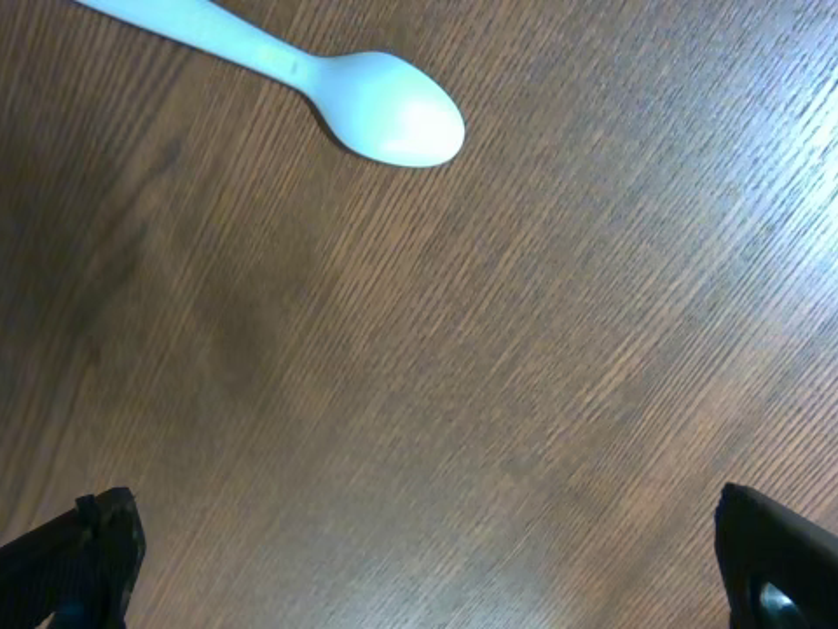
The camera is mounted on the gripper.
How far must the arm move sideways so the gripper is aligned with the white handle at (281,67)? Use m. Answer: 0.047 left
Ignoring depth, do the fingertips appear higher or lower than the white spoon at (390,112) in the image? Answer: lower
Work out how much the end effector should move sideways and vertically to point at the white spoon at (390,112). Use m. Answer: 0.009 left, then 0.053 up
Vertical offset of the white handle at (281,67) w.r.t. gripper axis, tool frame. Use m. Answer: 0.067 up
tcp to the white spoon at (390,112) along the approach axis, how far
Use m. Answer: 0.129
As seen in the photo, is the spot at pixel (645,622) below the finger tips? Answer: yes
